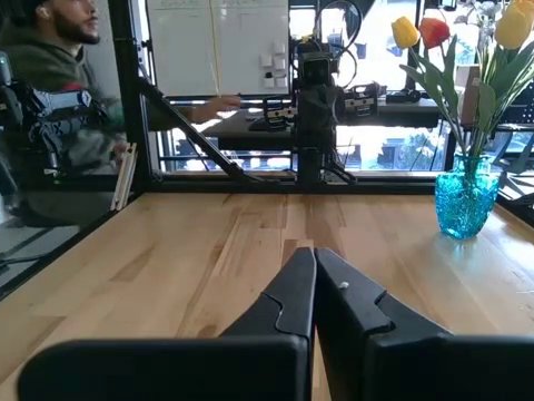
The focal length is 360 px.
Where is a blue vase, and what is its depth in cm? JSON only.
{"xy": [467, 185], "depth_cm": 52.7}
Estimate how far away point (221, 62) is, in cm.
338.2
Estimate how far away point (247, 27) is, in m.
3.269
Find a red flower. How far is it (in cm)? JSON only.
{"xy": [435, 31], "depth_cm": 48.5}
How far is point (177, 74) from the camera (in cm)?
343.3
